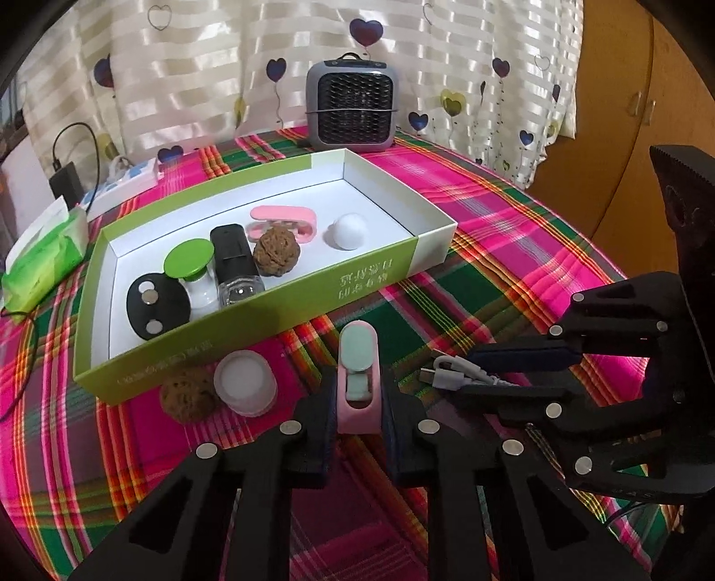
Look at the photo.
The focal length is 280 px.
Prompt: What's the spatial distance between the desk at (514, 250) and the walnut at (188, 396)?
Response: about 0.254 meters

Prompt: what depth is point (534, 178) at
Response: about 0.748 meters

Prompt: Report the point-to-point distance between the matching pink clip at (286, 219) and the green box at (268, 309).
Response: about 0.078 meters

Prompt: From where this photo was taken, how far away is the white cap at (246, 382)?
Response: about 0.107 meters

Prompt: Calculate the distance from point (565, 198) to the white cap at (246, 382).
Response: about 1.053 meters

Prompt: Estimate depth: the desk at (514, 250).
Response: about 0.211 meters

Prompt: What's the range from the camera to point (565, 198)?
Response: about 0.703 meters

Prompt: depth from camera for the green box at (268, 309)
Response: about 0.125 meters

